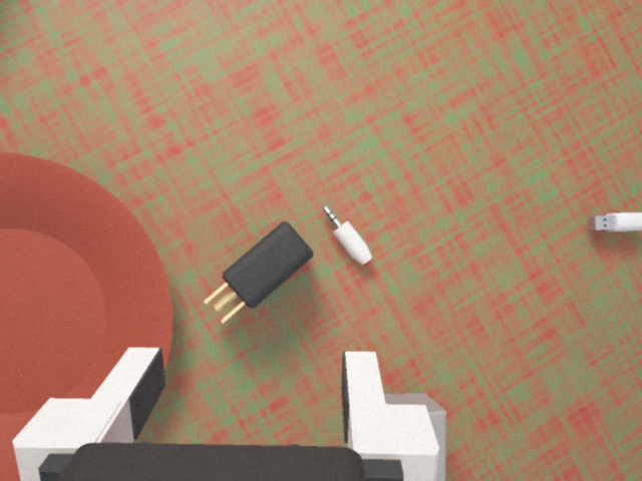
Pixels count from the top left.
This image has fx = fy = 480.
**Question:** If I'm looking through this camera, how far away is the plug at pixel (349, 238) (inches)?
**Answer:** I'd say 10.3 inches.

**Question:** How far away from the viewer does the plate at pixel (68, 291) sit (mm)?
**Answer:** It's roughly 251 millimeters from the lens.

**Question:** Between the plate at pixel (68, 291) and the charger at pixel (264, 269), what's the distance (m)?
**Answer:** I get 0.105 meters.

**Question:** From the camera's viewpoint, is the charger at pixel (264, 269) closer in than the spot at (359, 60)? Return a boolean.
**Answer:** True

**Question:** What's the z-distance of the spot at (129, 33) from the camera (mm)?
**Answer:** Estimated at 263 millimeters.

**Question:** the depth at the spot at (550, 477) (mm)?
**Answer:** Maybe 281 millimeters.

